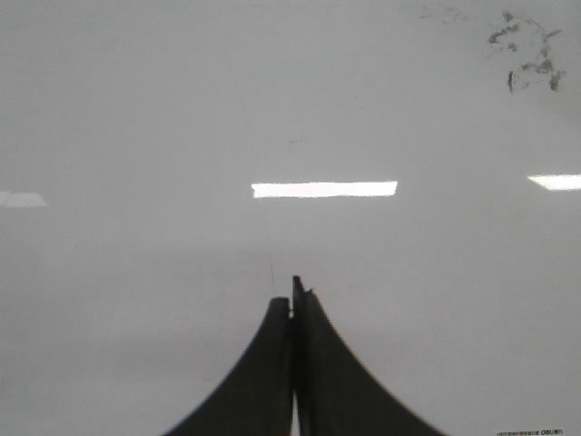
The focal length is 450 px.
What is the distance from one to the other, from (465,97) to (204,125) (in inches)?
7.67

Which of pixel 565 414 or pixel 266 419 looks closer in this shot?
pixel 266 419

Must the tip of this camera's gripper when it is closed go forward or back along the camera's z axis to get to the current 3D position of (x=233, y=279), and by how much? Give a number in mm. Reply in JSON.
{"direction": "forward", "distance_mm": 214}

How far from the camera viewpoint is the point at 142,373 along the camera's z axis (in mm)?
329

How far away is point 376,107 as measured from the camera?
13.14 inches

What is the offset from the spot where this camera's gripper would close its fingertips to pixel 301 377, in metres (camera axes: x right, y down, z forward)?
(0.000, 0.003, -0.024)

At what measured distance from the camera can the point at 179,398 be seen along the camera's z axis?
0.330m

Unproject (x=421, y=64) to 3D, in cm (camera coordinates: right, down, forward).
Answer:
(10.0, -10.7, 33.5)

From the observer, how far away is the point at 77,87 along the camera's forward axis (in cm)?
33.1

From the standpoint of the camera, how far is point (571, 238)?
1.104 ft

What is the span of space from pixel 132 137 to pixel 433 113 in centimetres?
22.3

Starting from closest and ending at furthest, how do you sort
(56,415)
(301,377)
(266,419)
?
(266,419), (301,377), (56,415)

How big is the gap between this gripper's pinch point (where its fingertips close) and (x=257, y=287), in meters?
0.218

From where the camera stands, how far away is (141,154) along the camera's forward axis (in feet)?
1.086

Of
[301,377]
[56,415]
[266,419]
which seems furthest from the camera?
[56,415]

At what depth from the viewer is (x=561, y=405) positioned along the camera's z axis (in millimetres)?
338

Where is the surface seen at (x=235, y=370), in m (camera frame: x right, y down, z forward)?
(-0.009, 0.029, 0.080)

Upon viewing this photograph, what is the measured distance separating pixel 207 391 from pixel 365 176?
0.197 meters

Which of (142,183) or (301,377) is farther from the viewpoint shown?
(142,183)

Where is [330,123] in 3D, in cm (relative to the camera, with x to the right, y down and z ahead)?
(3.2, -6.3, 33.3)

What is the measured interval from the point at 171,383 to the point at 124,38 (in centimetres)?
25.6

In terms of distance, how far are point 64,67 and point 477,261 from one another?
336mm

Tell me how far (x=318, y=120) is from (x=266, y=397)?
28.0 cm

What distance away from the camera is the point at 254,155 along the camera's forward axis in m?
0.332

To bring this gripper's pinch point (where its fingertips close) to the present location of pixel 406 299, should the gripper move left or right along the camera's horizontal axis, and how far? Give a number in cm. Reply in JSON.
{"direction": "right", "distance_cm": 8.5}

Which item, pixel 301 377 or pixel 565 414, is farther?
pixel 565 414

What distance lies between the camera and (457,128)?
335 mm
